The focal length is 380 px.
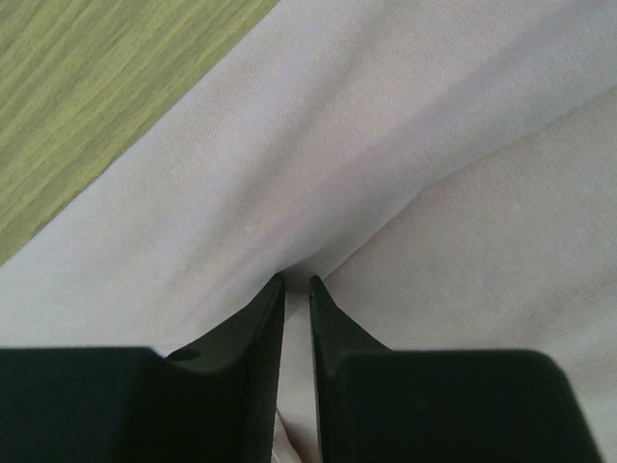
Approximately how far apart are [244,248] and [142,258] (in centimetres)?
5.5

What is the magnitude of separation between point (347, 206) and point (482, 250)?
0.050 metres

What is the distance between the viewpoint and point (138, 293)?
18.1cm

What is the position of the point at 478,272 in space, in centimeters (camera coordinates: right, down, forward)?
(6.0, 1.3, 13.4)

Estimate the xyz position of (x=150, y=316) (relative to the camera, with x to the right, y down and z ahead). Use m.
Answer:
(-0.077, 0.039, 0.182)

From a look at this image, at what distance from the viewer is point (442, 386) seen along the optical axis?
1.23 inches

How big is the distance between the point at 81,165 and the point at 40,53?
50mm

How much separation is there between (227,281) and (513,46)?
13.4cm

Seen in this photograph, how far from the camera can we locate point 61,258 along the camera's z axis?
0.625 ft

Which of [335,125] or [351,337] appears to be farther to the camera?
[335,125]

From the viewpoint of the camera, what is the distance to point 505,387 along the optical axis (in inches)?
1.23

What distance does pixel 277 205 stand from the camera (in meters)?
0.149

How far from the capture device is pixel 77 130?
0.552ft

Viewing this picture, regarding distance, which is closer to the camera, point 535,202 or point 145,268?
point 535,202

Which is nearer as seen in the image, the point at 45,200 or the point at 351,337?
the point at 351,337

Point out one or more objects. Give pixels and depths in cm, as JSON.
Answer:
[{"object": "pink cloth", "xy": [434, 145], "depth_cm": 12.6}]

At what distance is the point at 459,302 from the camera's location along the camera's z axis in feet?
0.455

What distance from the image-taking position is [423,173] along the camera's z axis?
0.425ft
